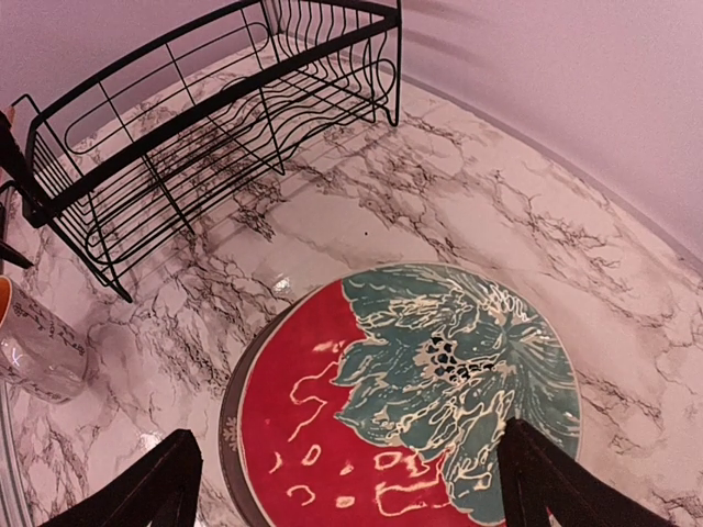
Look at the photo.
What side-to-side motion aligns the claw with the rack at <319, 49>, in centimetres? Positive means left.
2.3

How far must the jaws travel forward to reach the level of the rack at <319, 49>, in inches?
11.8

